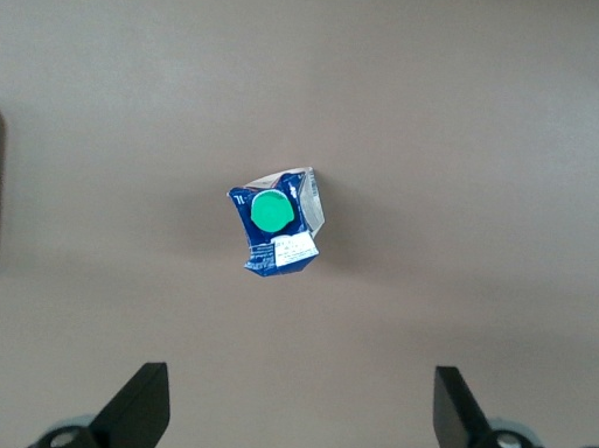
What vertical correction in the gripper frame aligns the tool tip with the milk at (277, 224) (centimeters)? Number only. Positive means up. 2.7
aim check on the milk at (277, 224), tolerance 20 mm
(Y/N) N
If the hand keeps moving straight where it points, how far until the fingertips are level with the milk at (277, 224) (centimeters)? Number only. 20.4
